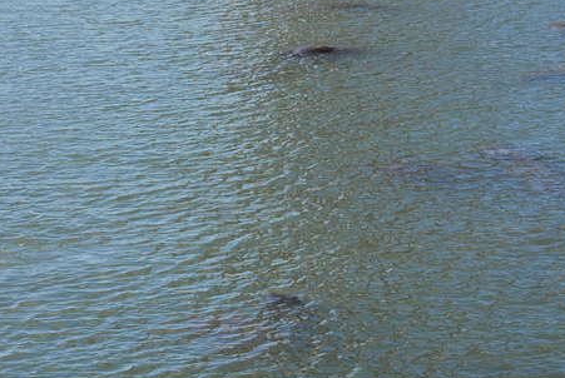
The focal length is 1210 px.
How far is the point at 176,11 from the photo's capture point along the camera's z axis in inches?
1370

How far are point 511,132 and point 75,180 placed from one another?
29.1 ft

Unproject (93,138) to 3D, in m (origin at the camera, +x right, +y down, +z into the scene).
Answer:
(-3.86, -1.04, 24.67)

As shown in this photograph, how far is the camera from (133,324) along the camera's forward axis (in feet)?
55.5

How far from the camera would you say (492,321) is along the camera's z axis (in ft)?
56.1

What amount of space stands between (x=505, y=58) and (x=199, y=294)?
14416 mm

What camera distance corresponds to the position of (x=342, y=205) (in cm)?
2136

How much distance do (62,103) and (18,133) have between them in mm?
2152

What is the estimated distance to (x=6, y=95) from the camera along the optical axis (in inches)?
1067

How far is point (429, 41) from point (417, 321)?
50.9 ft

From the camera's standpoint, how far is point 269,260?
1909cm

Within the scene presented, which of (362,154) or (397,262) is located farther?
(362,154)

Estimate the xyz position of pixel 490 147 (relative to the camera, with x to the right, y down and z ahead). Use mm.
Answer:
(4064, -815, 24010)

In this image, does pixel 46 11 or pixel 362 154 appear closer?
pixel 362 154

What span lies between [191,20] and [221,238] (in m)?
15.1

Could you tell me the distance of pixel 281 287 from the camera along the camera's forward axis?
1813 centimetres

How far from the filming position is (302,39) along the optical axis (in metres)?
32.2

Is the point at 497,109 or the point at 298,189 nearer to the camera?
the point at 298,189

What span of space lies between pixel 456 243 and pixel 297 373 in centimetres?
518

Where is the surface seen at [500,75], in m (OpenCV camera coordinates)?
(5.02, -2.61, 28.38)

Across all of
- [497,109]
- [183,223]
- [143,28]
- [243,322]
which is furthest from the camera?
[143,28]

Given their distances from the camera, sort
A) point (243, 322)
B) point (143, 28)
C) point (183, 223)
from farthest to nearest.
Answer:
1. point (143, 28)
2. point (183, 223)
3. point (243, 322)

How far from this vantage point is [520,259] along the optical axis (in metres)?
19.2
